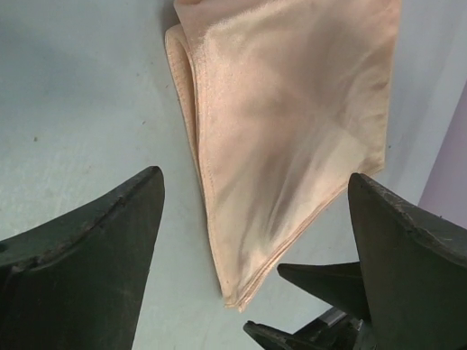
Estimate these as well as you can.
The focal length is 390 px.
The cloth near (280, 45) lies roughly 12.7 cm from the fingertips.
